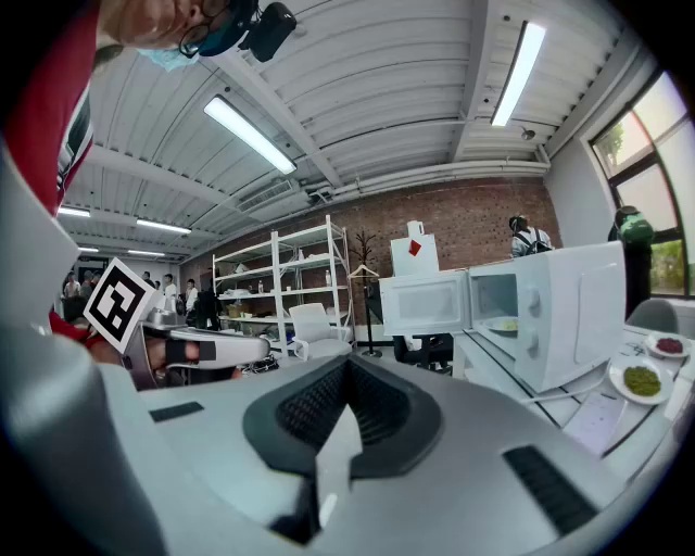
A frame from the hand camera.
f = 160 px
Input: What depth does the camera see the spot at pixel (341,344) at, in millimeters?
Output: 1516
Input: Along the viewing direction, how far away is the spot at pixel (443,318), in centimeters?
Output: 55.8
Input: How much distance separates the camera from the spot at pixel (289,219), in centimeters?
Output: 278.0
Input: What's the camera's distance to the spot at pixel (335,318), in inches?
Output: 75.8
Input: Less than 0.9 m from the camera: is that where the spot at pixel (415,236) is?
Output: Nope.
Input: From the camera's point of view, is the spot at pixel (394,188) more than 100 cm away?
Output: Yep.
